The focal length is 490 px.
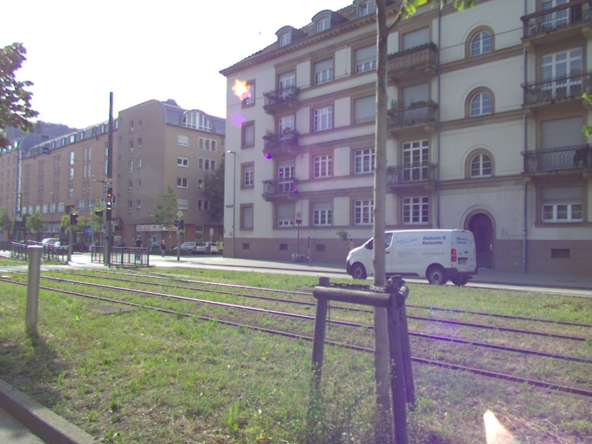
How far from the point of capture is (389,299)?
1244cm

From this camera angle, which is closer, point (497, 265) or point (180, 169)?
point (497, 265)

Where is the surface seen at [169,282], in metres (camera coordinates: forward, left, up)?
(18.22, 4.61, -2.16)

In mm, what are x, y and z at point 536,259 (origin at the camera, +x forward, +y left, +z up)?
(22790, -11503, -1750)

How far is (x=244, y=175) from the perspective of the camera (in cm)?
3908

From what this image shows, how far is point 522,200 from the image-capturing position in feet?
76.5

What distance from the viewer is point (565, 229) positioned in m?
21.9

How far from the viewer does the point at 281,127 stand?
36.2 m

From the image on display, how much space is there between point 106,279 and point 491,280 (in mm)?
14287

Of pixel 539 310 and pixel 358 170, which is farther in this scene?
pixel 358 170

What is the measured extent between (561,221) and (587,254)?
1.85 meters

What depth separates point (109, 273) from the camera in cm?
2286

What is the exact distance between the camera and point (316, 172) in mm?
34028

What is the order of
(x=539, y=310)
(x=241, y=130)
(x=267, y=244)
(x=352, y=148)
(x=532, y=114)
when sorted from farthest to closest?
(x=241, y=130)
(x=267, y=244)
(x=352, y=148)
(x=532, y=114)
(x=539, y=310)

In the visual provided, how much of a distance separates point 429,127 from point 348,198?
23.3 ft

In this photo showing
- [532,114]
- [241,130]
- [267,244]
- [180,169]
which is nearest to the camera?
[532,114]

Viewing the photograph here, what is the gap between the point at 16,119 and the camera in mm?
10033

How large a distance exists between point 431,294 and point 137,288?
9215mm

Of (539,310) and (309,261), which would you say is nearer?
(539,310)

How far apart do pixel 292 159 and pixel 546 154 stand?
1729 cm

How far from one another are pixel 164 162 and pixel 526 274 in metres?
49.7

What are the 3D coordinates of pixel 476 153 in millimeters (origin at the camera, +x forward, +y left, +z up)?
(25139, -9473, 3457)

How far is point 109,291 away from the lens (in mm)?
15007
